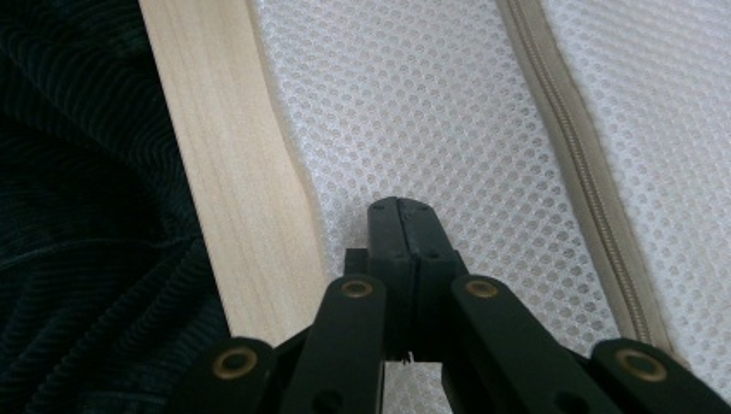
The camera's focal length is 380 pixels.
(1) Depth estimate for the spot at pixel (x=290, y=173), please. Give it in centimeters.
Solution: Around 11.9 centimeters.
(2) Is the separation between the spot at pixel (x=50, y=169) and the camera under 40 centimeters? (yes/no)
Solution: Yes.
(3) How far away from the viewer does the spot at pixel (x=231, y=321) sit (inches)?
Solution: Around 4.5 inches.
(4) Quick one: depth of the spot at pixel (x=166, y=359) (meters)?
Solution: Around 0.142 meters.
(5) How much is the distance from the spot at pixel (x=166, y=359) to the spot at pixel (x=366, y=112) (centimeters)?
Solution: Around 11.9 centimeters.
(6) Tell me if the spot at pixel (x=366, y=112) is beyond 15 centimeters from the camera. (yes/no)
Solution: No.
